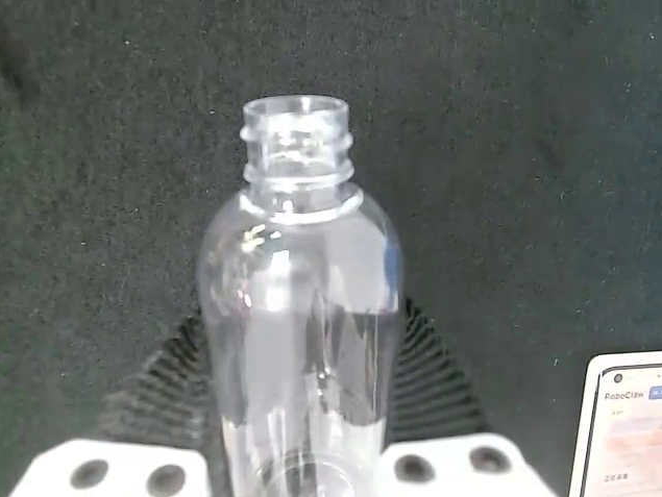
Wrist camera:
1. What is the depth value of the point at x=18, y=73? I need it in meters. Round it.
Roughly 0.17 m.
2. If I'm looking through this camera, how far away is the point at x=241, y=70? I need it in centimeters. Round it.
Its depth is about 18 cm.
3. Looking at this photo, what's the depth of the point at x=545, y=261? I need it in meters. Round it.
Approximately 0.22 m.
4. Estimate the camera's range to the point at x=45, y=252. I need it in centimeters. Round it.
18 cm or so.
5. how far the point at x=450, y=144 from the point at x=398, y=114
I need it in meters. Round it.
~0.03 m
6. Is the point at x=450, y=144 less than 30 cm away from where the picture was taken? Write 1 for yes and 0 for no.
1
